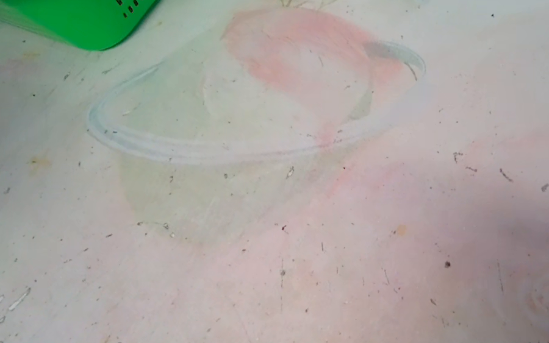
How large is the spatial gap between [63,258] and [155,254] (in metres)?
0.073

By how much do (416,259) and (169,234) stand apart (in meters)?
0.165

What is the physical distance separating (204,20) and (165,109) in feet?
0.296

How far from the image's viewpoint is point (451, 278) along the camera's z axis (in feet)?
0.678

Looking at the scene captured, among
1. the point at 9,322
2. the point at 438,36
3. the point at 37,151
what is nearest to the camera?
the point at 438,36

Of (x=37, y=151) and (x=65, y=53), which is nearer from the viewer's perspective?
(x=37, y=151)

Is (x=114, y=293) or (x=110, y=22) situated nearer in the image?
(x=114, y=293)

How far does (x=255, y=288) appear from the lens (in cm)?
25.5

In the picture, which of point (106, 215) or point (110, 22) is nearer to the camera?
point (106, 215)

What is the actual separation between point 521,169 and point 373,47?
140mm

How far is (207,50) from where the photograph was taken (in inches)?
14.63

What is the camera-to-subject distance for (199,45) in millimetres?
378

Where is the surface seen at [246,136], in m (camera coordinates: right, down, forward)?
(-0.016, -0.023, 0.311)

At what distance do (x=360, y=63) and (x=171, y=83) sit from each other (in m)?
0.160

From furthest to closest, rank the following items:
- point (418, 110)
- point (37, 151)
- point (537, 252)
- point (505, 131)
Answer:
point (37, 151) > point (418, 110) > point (505, 131) > point (537, 252)

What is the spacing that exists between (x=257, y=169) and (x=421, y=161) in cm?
11.2

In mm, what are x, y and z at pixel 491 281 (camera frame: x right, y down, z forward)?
(114, 55, 197)

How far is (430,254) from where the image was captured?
0.710 ft

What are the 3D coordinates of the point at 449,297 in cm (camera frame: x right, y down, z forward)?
(9.3, 6.3, 20.3)

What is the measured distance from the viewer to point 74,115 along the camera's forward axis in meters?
0.400

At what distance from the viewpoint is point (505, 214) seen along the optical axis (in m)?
0.207

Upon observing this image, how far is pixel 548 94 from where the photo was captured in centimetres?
22.5

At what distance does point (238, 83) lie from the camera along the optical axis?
0.339 m
